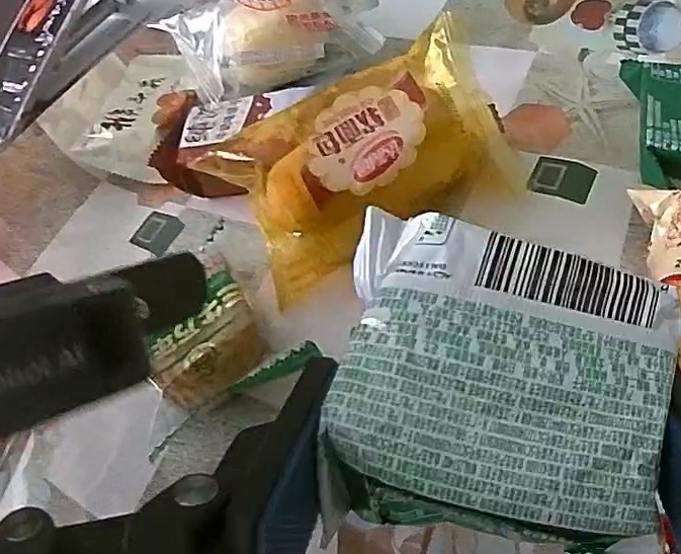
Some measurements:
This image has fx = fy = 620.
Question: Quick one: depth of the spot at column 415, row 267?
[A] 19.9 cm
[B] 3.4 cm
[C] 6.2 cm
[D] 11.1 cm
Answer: D

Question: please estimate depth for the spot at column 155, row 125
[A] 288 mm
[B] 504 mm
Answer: A

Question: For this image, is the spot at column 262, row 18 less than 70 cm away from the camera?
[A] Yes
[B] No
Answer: A

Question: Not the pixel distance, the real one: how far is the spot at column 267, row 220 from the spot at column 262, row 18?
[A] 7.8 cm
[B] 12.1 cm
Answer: B

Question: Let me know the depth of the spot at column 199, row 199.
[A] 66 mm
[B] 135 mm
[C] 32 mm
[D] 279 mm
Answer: D

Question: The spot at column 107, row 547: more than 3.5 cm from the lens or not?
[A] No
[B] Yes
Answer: B

